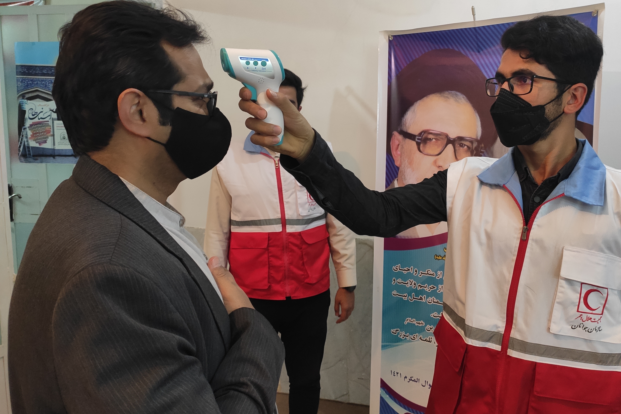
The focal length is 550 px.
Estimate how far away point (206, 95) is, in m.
0.772
